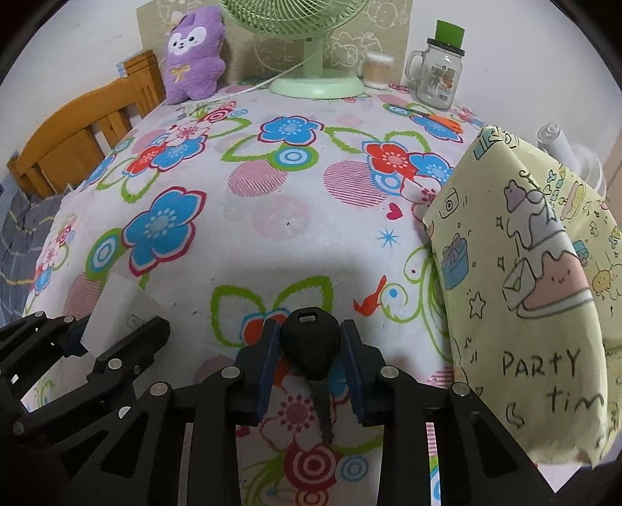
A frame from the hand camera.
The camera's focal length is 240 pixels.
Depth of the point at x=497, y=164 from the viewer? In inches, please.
3.0 inches
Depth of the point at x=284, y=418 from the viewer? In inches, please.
4.2 inches
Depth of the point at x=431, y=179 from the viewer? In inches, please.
8.1 inches
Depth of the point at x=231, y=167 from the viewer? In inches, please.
8.2 inches
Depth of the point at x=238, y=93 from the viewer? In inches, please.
13.2 inches
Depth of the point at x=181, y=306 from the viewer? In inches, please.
5.4 inches
